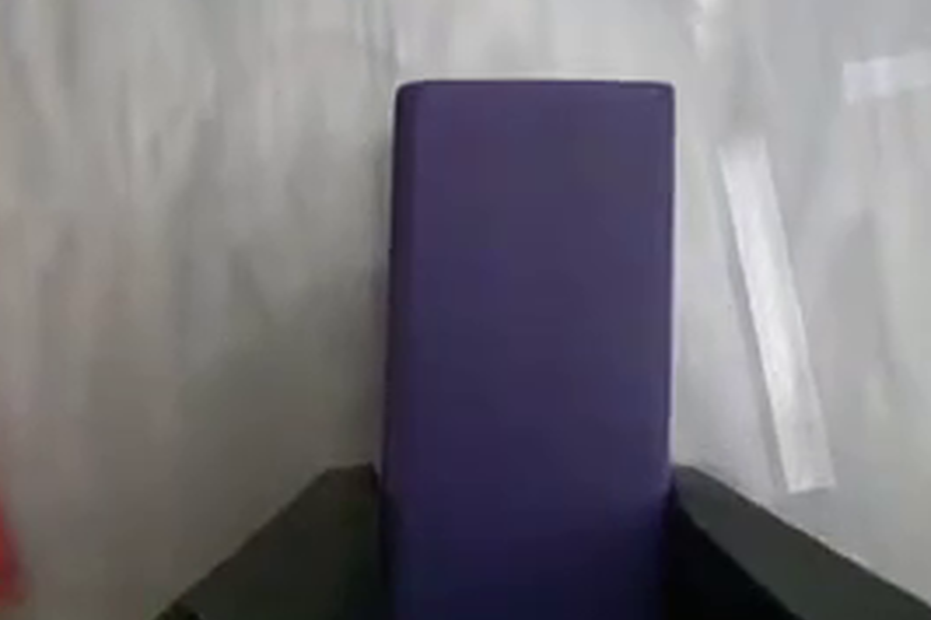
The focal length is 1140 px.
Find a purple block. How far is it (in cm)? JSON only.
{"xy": [530, 260], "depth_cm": 9.3}
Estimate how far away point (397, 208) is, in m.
0.094
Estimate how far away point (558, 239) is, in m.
0.093
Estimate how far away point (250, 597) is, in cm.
7.5
